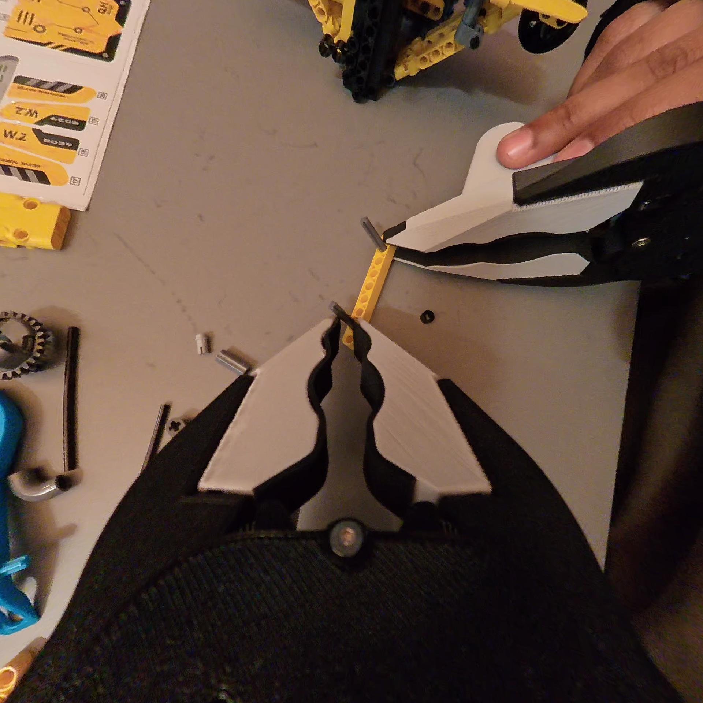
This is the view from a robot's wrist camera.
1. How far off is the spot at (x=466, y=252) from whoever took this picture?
Estimated at 16.1 cm.
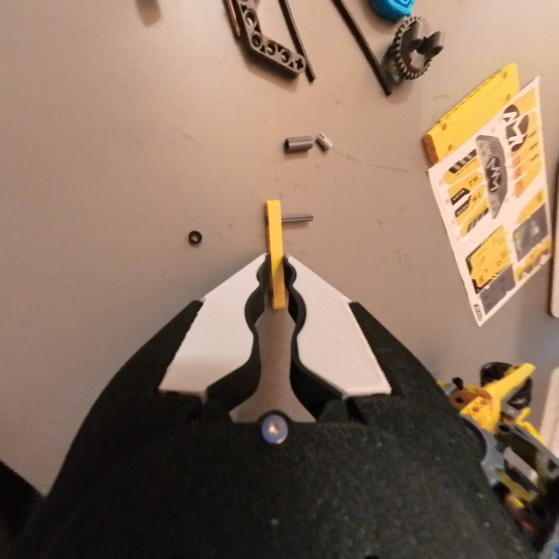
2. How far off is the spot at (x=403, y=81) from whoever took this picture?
Estimated at 15.7 cm.
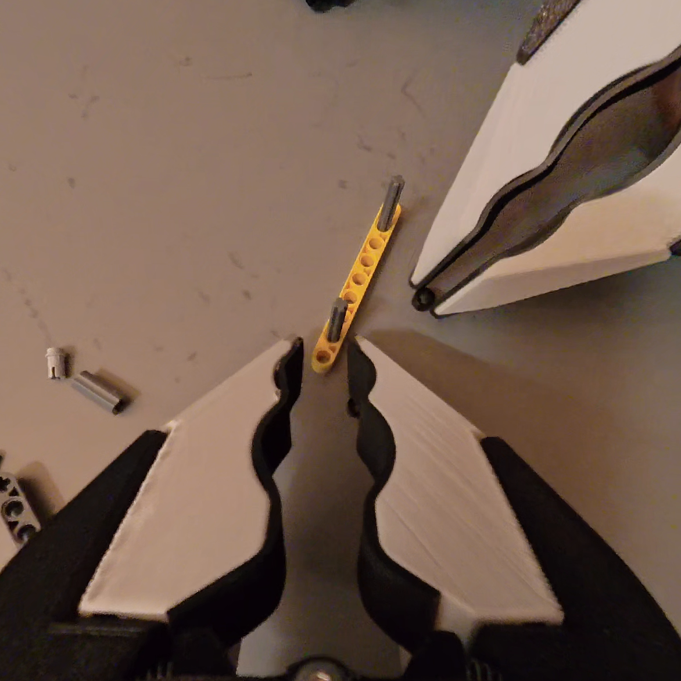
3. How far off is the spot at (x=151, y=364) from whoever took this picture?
Estimated at 15.6 cm.
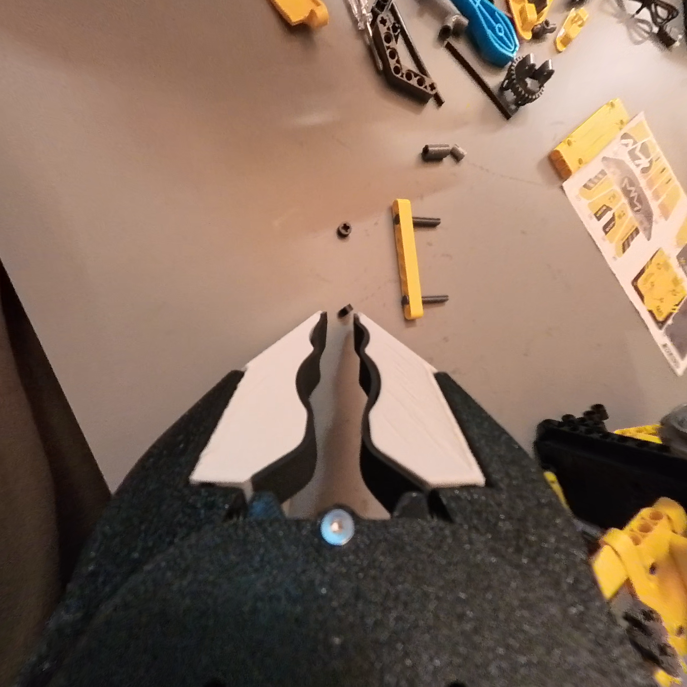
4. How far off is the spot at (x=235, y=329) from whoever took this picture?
Estimated at 14.5 cm.
